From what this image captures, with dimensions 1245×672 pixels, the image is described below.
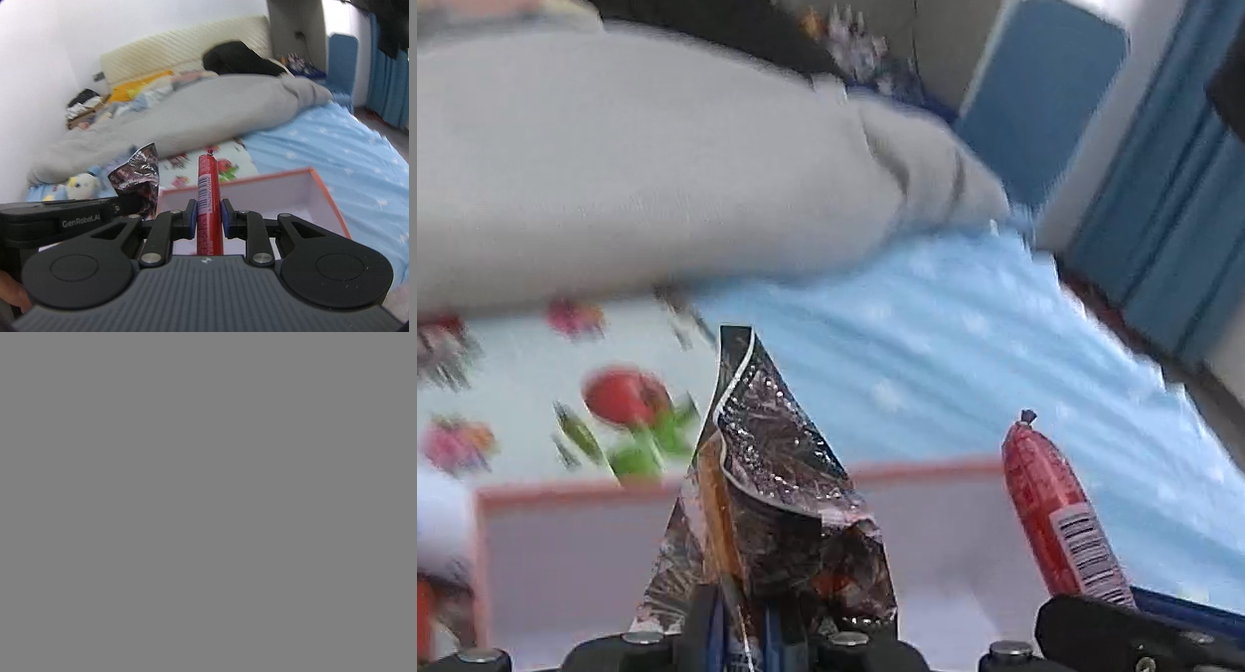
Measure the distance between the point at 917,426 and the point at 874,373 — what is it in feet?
0.233

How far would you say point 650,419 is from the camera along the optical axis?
1.791ft

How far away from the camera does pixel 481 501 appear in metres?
0.305

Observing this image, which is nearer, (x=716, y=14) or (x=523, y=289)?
(x=523, y=289)

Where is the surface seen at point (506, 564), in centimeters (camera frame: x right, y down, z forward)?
(-16.2, 11.2, 33.3)

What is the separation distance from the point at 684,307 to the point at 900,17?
1.719 m

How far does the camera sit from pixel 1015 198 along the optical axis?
1826 millimetres

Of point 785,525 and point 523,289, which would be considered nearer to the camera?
point 785,525

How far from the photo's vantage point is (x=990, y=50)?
6.108 ft

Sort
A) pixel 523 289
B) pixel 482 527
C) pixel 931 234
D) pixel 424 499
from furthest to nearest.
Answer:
pixel 931 234 > pixel 523 289 > pixel 424 499 > pixel 482 527

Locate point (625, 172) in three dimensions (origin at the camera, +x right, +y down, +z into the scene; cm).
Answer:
(-19.1, -15.9, 67.7)

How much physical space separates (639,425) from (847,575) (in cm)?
42.1

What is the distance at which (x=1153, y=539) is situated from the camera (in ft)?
2.020

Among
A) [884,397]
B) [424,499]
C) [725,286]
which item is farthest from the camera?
[725,286]

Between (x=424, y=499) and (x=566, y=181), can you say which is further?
(x=566, y=181)

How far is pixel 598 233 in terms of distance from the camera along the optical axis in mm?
621

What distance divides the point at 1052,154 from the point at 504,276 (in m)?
1.474

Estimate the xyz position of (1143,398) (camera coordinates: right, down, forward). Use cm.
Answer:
(38.2, 6.7, 84.6)

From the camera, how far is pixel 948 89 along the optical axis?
1.995 metres

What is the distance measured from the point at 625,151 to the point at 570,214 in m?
0.122

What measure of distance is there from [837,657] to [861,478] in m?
0.301

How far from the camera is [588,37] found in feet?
2.676

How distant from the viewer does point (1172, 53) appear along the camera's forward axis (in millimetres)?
2129
